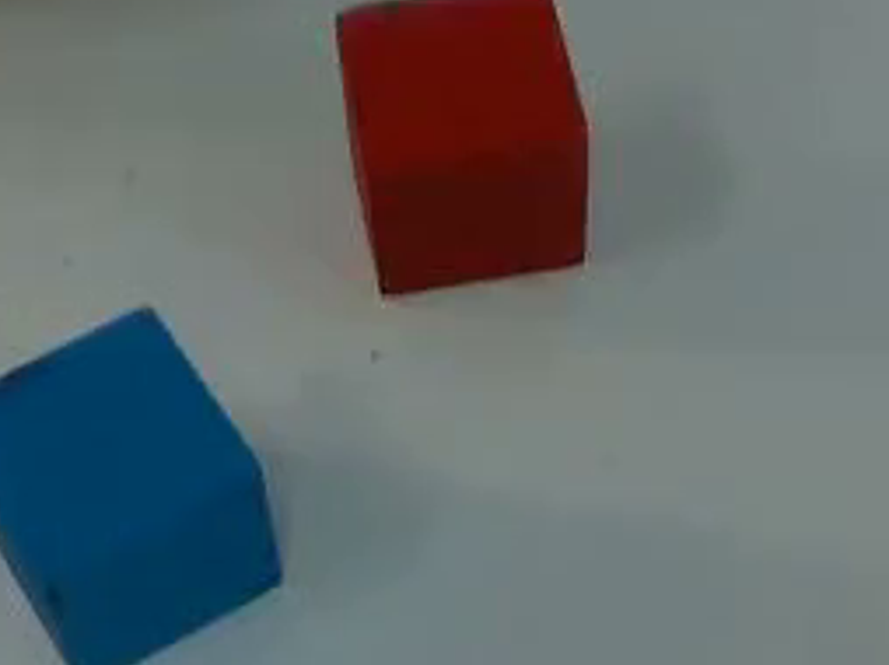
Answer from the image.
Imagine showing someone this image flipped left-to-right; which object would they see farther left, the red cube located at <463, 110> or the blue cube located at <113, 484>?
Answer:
the red cube
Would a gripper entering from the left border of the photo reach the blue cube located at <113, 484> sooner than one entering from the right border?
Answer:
yes
